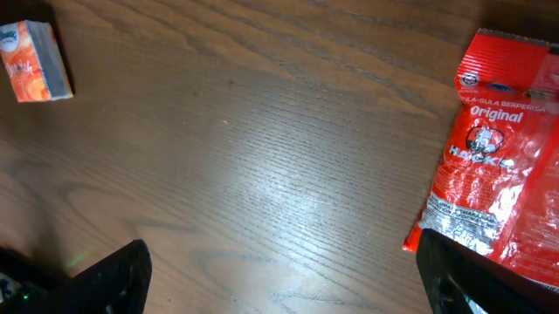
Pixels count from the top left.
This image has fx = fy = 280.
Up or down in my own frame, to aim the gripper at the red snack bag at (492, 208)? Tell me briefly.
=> Move the gripper down.
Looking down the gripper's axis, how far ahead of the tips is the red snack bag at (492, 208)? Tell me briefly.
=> 7.6 centimetres more.
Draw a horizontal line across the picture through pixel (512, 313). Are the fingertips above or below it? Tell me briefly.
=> In the picture, the fingertips are above pixel (512, 313).
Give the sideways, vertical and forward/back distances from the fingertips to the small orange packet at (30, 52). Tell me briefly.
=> Estimate: 23.7 centimetres left, 4.9 centimetres up and 21.1 centimetres forward.
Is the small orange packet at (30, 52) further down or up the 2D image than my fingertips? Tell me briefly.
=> In the 2D image, the small orange packet at (30, 52) appears further up.
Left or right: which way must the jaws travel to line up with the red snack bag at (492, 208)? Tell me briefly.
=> Confirmed: right.
